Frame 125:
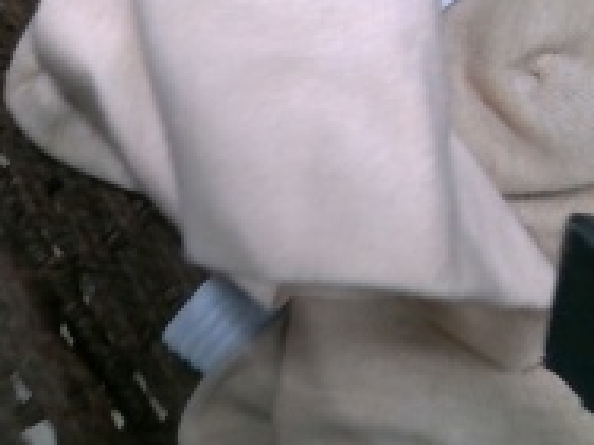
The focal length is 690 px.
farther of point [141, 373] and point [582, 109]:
Point [141, 373]
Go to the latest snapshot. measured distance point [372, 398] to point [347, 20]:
3.3 inches
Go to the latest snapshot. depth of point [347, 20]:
4.4 inches
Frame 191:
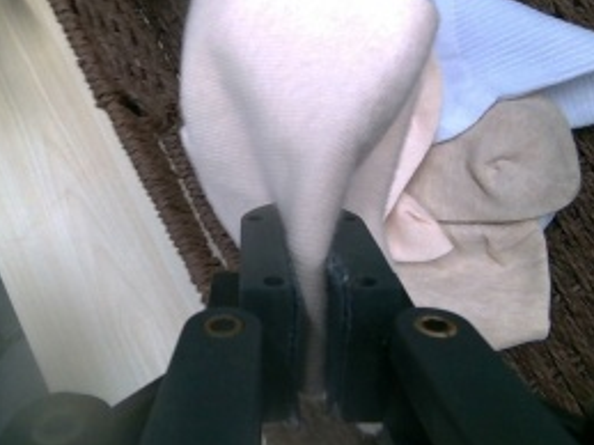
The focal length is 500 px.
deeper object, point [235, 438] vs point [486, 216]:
Point [486, 216]
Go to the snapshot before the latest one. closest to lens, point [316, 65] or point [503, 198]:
Point [316, 65]
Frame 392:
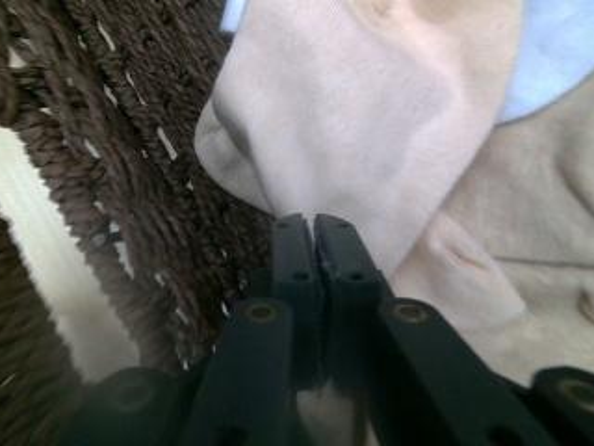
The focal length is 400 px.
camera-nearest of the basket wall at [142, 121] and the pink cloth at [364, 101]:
The pink cloth
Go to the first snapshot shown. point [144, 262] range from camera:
7.3 inches
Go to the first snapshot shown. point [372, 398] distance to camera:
6.2 inches
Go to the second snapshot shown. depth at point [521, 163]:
9.6 inches
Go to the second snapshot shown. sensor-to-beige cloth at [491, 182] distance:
9.7 inches
